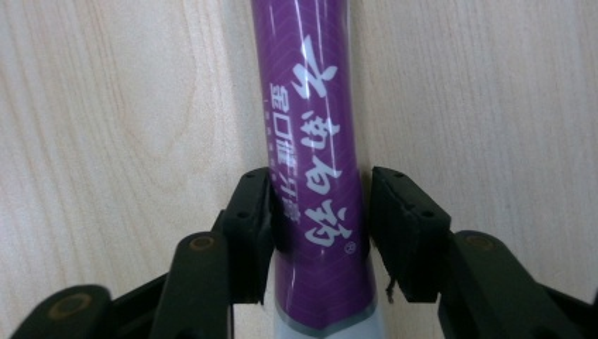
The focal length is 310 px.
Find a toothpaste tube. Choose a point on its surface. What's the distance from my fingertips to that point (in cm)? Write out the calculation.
Where the fingertips would meet: pixel (325, 190), depth ≈ 11.4 cm
Toothpaste tube: pixel (325, 288), depth ≈ 8.0 cm
Ahead = object depth - fingertip depth = 8.0 - 11.4 = -3.4 cm
Right of the fingertips ≈ -0.3 cm
Down from the fingertips ≈ 2.4 cm
Total distance = sqrt(ahead^2 + right^2 + down^2) = sqrt((-3.4)^2 + (-0.3)^2 + 2.4^2) = 4.2 cm
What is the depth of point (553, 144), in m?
0.107
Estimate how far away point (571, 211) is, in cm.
10.9
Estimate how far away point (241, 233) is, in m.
0.068
